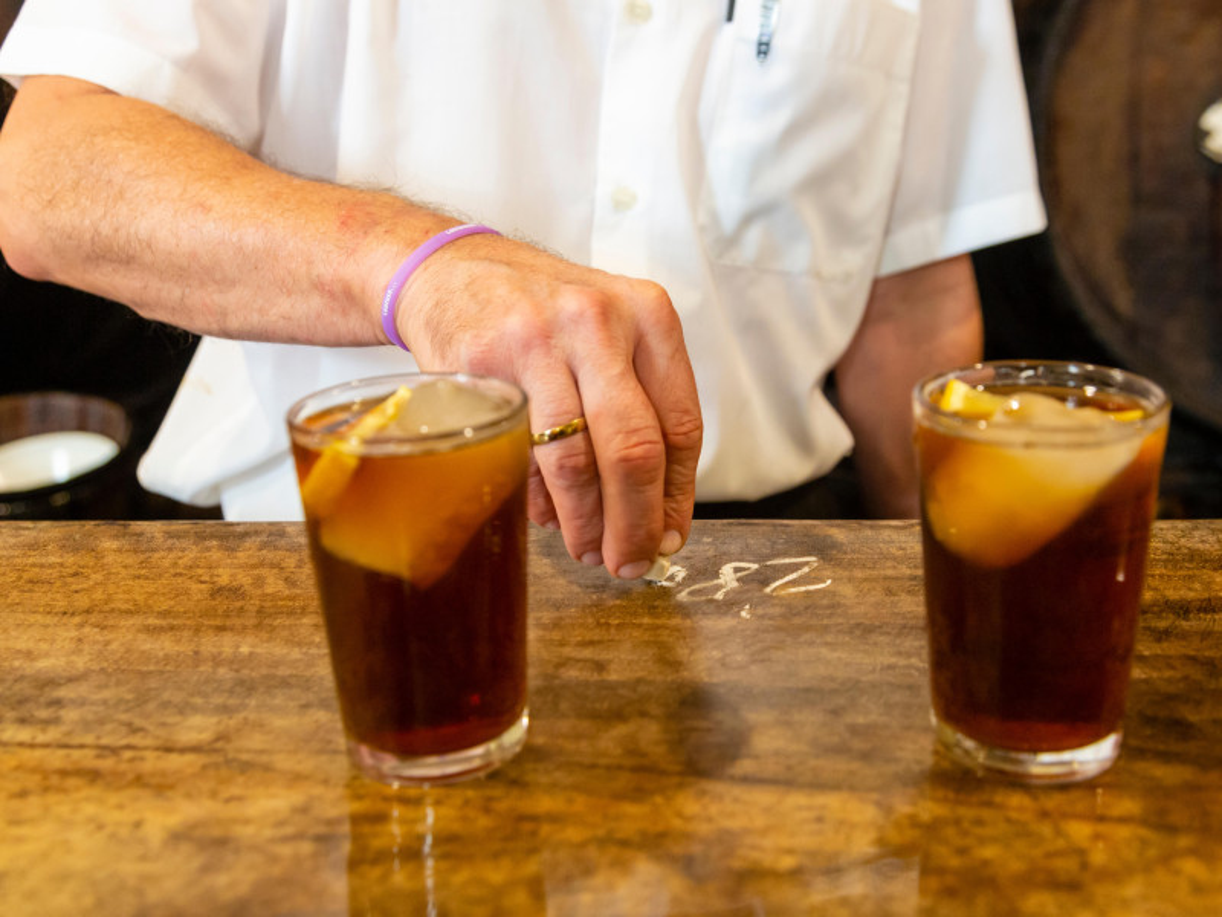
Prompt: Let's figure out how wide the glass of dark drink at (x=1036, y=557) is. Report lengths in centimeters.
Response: 6.0cm

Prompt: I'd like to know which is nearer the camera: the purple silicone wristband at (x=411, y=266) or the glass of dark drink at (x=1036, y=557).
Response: the glass of dark drink

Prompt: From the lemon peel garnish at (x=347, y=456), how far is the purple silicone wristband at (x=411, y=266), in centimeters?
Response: 16.6cm

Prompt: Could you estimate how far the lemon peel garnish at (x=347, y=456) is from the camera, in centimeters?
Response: 45.2cm

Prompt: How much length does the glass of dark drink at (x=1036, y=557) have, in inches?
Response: 4.5in

